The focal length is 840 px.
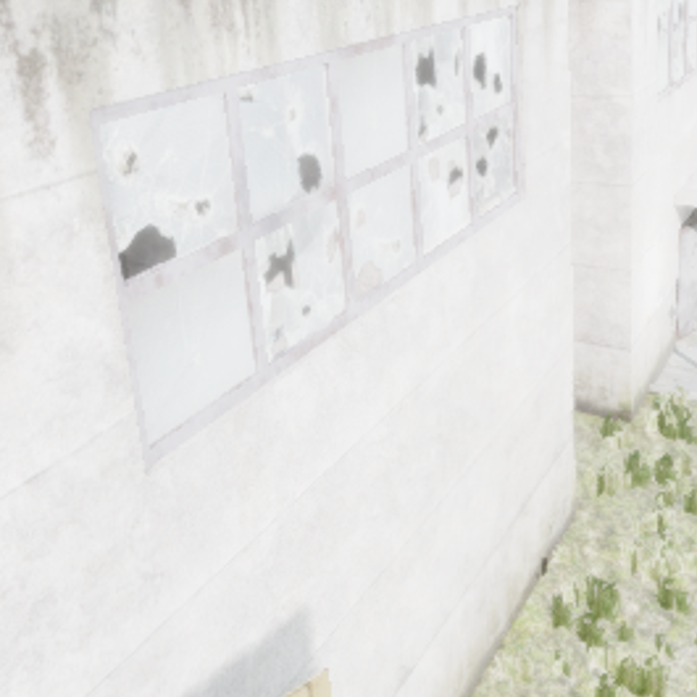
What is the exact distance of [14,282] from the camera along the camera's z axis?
12.8 ft

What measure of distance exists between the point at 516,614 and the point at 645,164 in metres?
6.76

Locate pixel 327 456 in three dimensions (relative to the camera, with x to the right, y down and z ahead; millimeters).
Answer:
(-166, 738, 6550)

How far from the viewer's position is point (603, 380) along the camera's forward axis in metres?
14.1

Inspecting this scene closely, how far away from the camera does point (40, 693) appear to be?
4.65 metres

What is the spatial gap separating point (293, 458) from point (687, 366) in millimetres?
11433

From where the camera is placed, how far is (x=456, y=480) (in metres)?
8.64

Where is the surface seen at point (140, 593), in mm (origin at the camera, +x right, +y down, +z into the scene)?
(-1186, 1323, 5125)

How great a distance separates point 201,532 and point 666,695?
638cm

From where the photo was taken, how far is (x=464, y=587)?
9.25 m

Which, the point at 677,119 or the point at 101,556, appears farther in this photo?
the point at 677,119

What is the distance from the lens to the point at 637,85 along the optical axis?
11.9m

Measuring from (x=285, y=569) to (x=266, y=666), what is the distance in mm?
648

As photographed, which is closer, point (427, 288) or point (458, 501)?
point (427, 288)

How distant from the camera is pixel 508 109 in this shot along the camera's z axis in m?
8.40

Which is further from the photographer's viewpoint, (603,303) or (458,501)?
(603,303)

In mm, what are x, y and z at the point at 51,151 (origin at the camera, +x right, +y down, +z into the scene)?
(-1431, -953, 3896)

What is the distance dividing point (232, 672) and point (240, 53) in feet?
13.2

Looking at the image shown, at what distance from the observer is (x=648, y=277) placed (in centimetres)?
1391

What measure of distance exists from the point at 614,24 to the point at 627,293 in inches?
161

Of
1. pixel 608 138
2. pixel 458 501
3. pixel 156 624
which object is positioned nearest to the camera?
pixel 156 624

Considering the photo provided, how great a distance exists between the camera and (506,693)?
9865 mm

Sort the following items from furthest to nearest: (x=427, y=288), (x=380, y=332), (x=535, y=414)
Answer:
(x=535, y=414) > (x=427, y=288) > (x=380, y=332)
